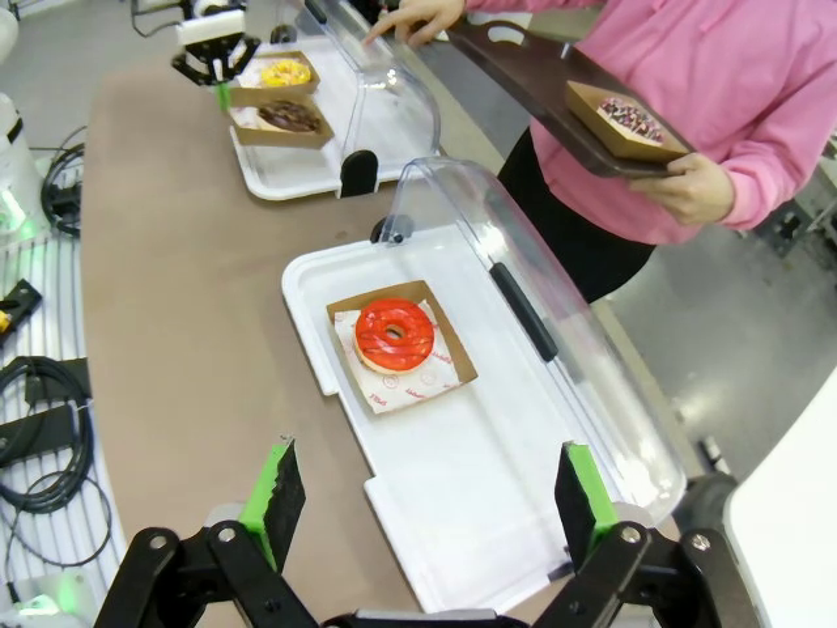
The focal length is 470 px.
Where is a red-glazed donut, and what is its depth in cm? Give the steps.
Position in the image: (394, 332)
Edges: (355, 336), (433, 336)
Size in pixels = 433 − 355 = 78 px
Physical size ≈ 8.8 cm
Distance = focal length × physical size ÷ size in pixels = 470 × 8.8 ÷ 78 = 53.0 cm
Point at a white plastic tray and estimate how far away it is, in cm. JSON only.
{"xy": [463, 463], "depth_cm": 49.5}
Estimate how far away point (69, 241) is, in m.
0.676
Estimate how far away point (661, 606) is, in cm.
9.3
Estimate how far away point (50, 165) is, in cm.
69.5
